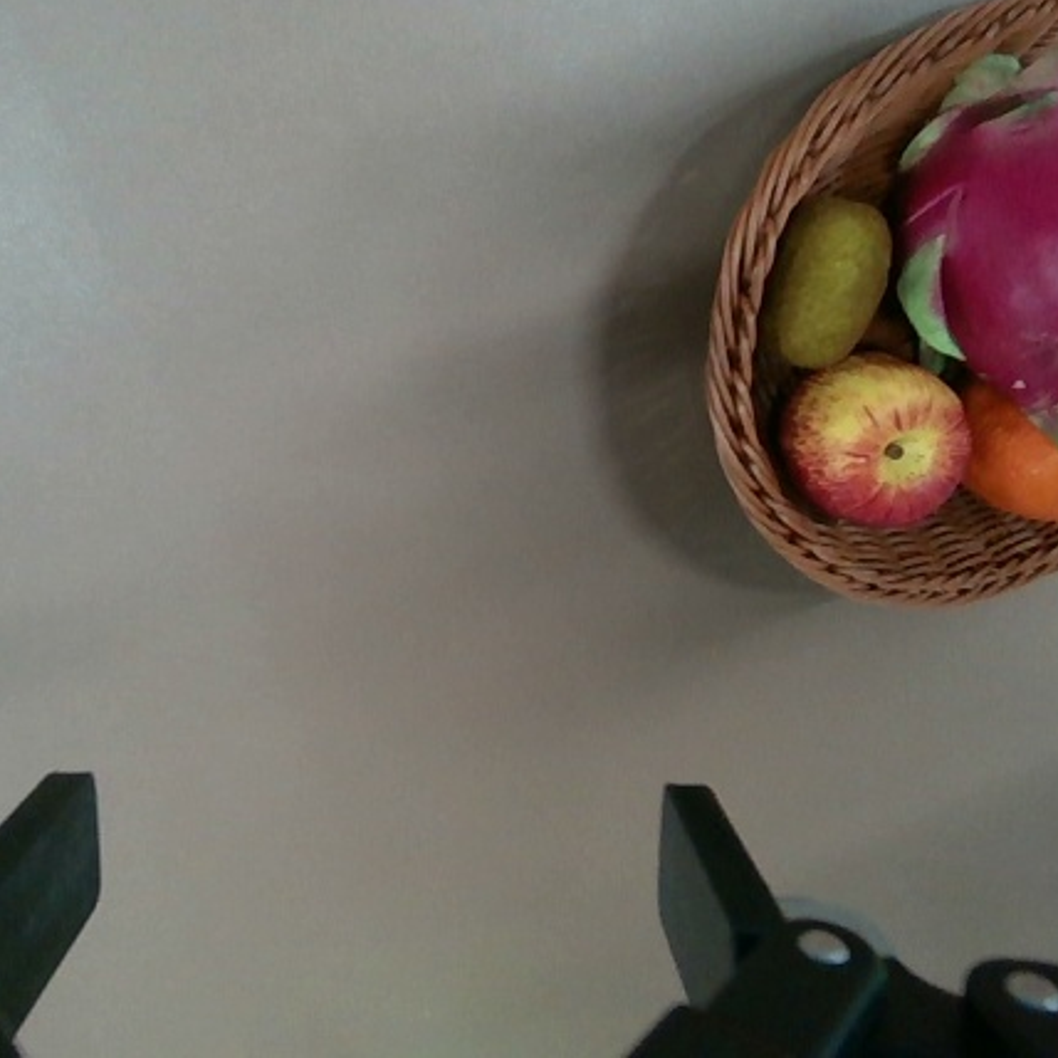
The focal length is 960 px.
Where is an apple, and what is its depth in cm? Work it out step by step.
Location: (873, 438)
Edges: (811, 375), (940, 504)
Size in the image = √((940 - 811)² + (504 - 375)²) = 182 px
Real size ≈ 7.4 cm
Distance from the camera = focal length · real size / size in the image = 960 · 7.4 / 182 = 39.0 cm
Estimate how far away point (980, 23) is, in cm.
35.0
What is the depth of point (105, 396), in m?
0.400
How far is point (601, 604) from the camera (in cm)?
46.9
